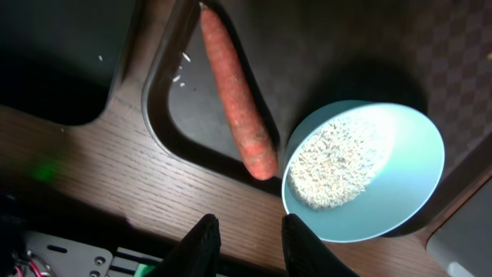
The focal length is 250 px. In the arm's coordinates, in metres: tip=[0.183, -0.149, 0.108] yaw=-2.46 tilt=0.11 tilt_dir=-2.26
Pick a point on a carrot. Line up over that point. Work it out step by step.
Carrot: pixel (247, 125)
Going straight down, the gripper lands at: (232, 130)
Offset right in the picture ≈ 0.010 m
Offset up in the picture ≈ 0.005 m
Picture right, in the arm's axes = (cos(yaw), sin(yaw)) = (cos(-2.46), sin(-2.46)) = (-0.777, -0.630)
Picture up, in the arm's axes = (-sin(yaw), cos(yaw)) = (0.630, -0.777)
Move = offset right · picture right + offset up · picture up = 0.010 · (-0.777, -0.630) + 0.005 · (0.630, -0.777) = (-0.005, -0.010) m
Goal = tip + move = (0.183, -0.149) + (-0.005, -0.010) = (0.178, -0.159) m
Distance to move = √((-0.005)² + (-0.010)²) = 0.011 m
Already lined up (within 0.02 m)? 0.011 < 0.02, so yes
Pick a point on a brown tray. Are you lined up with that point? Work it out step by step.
Brown tray: pixel (383, 52)
Going straight down, the gripper lands at: (232, 130)
Offset right in the picture ≈ 0.116 m
Offset up in the picture ≈ 0.053 m
Picture right, in the arm's axes = (cos(yaw), sin(yaw)) = (cos(-2.46), sin(-2.46)) = (-0.777, -0.630)
Picture up, in the arm's axes = (-sin(yaw), cos(yaw)) = (0.630, -0.777)
Move = offset right · picture right + offset up · picture up = 0.116 · (-0.777, -0.630) + 0.053 · (0.630, -0.777) = (-0.057, -0.114) m
Goal = tip + move = (0.183, -0.149) + (-0.057, -0.114) = (0.126, -0.263) m
Distance to move = √((-0.057)² + (-0.114)²) = 0.127 m
Lined up (within 0.02 m)? 0.127 ≥ 0.02, so no
